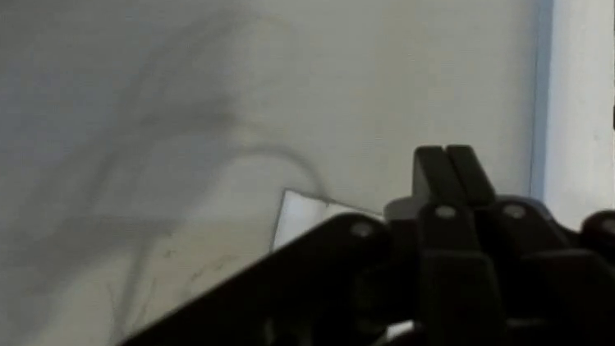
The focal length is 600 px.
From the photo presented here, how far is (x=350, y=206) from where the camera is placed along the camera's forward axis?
325 millimetres

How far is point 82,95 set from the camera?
29.5cm

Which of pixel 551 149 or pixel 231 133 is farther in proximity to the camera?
pixel 551 149

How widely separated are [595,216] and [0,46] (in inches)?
10.71

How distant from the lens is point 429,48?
36.5cm

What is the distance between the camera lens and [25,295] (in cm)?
27.1

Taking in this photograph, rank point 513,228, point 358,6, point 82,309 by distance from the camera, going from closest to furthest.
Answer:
point 513,228, point 82,309, point 358,6

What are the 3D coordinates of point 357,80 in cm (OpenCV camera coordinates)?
(2.9, -5.4, 34.4)

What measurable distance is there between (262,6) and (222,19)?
2.5cm

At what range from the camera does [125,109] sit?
0.299 meters

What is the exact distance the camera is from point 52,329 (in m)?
0.271

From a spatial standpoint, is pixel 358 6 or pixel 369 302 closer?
pixel 369 302

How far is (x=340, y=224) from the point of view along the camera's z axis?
12.2 centimetres

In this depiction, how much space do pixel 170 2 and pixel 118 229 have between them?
12.2 cm

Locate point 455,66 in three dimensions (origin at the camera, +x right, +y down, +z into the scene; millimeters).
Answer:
(92, -66, 368)

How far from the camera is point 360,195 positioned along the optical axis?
32.8 centimetres

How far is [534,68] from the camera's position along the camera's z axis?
0.390m

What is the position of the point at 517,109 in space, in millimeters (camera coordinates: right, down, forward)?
(134, -40, 376)

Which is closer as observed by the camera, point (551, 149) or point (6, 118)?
point (6, 118)

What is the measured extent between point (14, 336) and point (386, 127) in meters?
0.208

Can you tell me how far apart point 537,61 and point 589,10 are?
69 millimetres

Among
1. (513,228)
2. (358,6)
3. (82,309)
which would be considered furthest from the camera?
(358,6)

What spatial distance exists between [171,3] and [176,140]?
0.249 feet
